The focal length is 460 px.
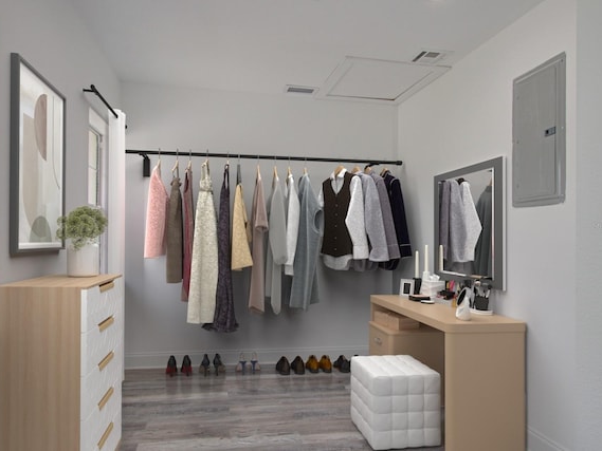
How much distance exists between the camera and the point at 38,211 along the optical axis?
2035 millimetres

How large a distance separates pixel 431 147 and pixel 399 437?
2259mm

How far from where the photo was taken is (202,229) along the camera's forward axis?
3617 mm

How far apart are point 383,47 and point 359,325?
8.34 feet

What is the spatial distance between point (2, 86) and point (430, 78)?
299 centimetres

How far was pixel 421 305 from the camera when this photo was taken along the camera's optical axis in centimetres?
316

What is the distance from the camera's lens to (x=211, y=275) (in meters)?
3.59

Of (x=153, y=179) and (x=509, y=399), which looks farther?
(x=153, y=179)

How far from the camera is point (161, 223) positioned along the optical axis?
12.2 feet

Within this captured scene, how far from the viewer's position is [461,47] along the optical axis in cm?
310

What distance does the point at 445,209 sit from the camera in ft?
11.4

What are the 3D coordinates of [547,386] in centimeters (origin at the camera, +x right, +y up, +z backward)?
(127, -83, -238)

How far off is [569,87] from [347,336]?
2882 millimetres

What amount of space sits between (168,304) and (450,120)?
9.19 feet

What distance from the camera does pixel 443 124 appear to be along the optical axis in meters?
3.55

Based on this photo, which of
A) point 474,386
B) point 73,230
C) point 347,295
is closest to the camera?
point 73,230

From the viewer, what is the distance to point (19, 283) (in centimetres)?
174

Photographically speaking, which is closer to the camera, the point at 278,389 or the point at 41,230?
the point at 41,230

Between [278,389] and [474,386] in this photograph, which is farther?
[278,389]

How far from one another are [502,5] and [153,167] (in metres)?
2.92

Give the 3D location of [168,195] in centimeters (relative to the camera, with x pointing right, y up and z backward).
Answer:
(-115, 26, -394)

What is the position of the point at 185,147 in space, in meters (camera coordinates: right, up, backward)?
(-1.04, 0.70, -4.09)

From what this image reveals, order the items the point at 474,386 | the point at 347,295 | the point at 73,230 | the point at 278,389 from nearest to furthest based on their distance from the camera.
1. the point at 73,230
2. the point at 474,386
3. the point at 278,389
4. the point at 347,295
